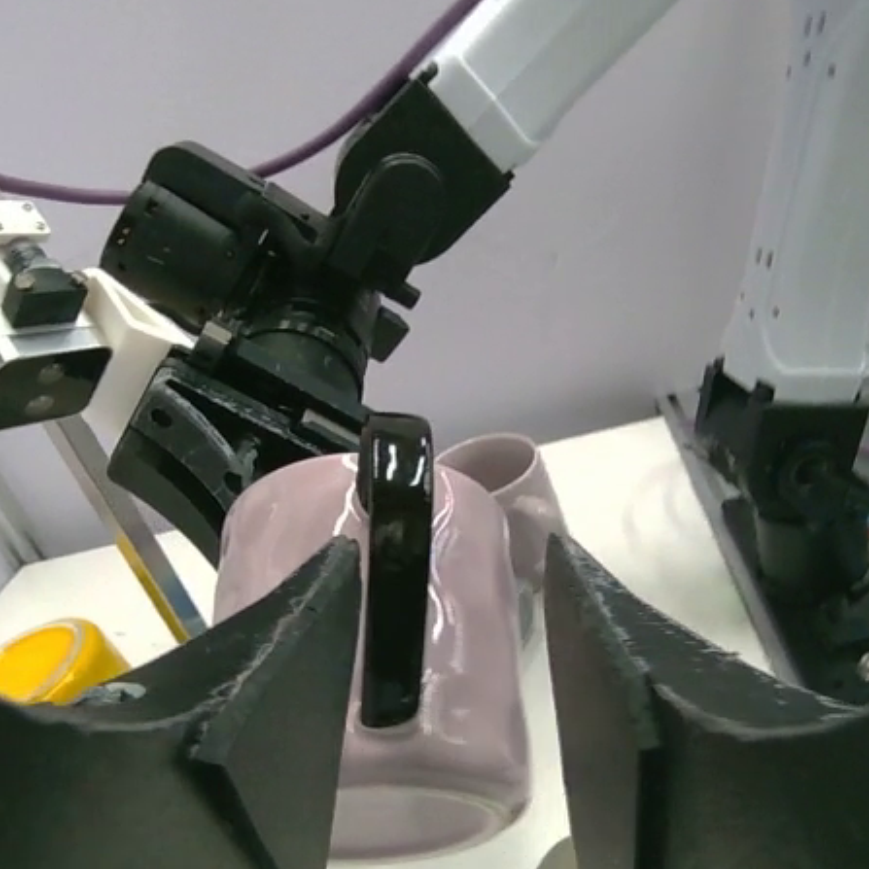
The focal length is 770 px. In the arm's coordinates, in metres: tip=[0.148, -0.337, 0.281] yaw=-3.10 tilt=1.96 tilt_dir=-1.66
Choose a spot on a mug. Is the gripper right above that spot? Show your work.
Mug: pixel (436, 778)
Going straight down, the gripper lands at: (534, 760)
Gap right in the image ≈ -0.020 m
Gap up in the image ≈ -0.009 m
Image right, in the arm's axes = (cos(yaw), sin(yaw)) = (cos(-3.10), sin(-3.10)) = (-0.999, -0.042)
Image up, in the arm's axes = (-sin(yaw), cos(yaw)) = (0.042, -0.999)
Move = gap right × image right + gap up × image up = -0.020 × (-0.999, -0.042) + (-0.009) × (0.042, -0.999) = (0.020, 0.010) m
Target = tip + move = (0.148, -0.337) + (0.020, 0.010) = (0.168, -0.327) m
Distance to move = √(0.020² + 0.010²) = 0.022 m
Lined up (within 0.02 m)? 0.022 ≥ 0.02, so no
